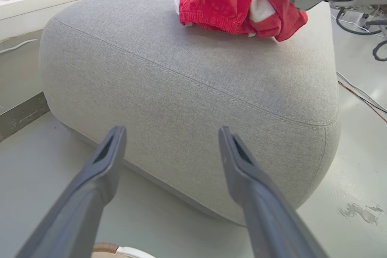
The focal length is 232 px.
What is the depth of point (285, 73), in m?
0.33
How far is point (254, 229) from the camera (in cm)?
7.2
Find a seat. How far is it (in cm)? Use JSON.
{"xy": [193, 100], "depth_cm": 32.0}
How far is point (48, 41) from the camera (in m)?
0.40
